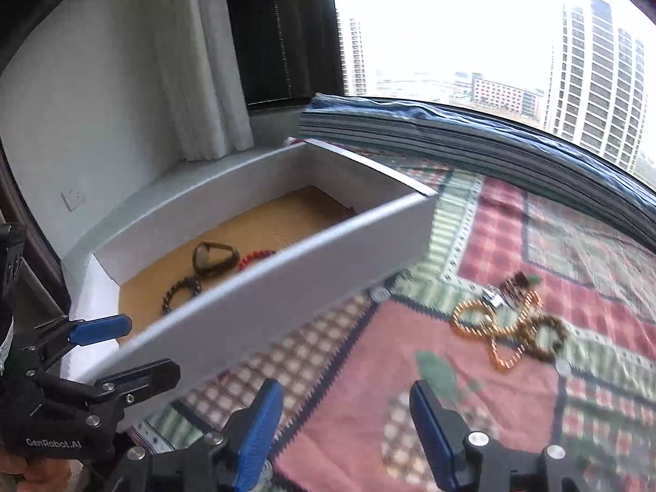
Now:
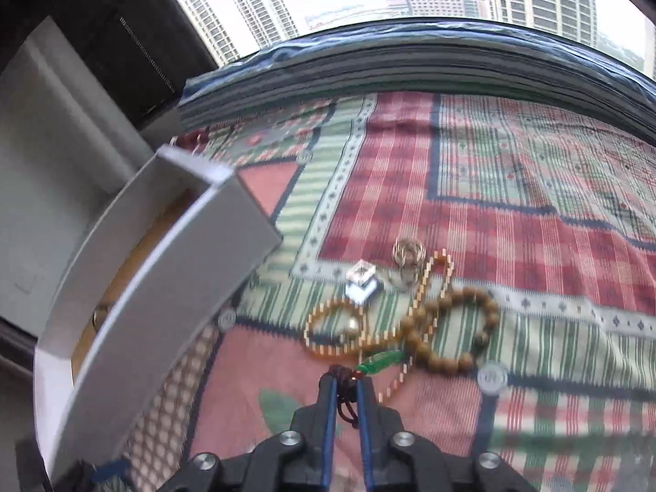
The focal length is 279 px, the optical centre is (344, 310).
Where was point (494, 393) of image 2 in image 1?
[564, 376]
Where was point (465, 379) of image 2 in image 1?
[550, 364]
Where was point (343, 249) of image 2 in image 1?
[474, 274]
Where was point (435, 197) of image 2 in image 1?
[527, 260]
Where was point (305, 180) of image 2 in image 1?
[437, 220]
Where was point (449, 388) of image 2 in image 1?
[542, 368]
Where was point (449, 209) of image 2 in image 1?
[535, 270]
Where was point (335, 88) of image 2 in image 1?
[454, 159]
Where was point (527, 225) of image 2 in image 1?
[578, 291]
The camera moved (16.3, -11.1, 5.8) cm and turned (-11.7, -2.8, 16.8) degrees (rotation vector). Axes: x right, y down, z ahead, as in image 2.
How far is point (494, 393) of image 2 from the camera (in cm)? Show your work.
Match in image 1: (564, 376)
Lens distortion: too large to triangulate
Estimated depth ≈ 17.3 cm
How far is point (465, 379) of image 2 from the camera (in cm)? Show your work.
Match in image 1: (550, 364)
Lens distortion: too large to triangulate
Estimated depth ≈ 18.4 cm
